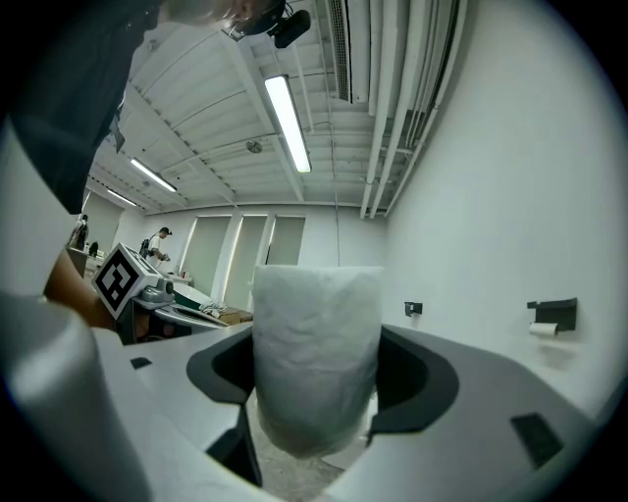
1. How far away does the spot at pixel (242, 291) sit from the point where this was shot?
271 centimetres.
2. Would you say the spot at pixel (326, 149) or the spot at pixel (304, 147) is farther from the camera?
The spot at pixel (326, 149).
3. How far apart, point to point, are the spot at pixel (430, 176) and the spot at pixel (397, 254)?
108 centimetres.
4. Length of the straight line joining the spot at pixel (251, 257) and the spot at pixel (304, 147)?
227 centimetres.
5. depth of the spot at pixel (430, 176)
109 centimetres.
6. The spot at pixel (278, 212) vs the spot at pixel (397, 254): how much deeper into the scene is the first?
110 centimetres.
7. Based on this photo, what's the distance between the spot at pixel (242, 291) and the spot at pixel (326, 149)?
286 centimetres.
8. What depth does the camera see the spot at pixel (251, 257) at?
289 centimetres.
